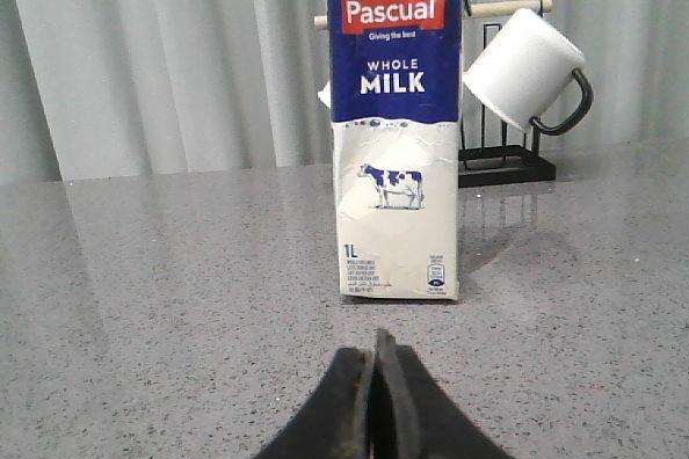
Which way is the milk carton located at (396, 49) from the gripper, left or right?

right

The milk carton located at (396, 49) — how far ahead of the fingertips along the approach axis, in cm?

22.9

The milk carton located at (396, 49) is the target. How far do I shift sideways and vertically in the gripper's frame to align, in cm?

right 1.7, up 6.7

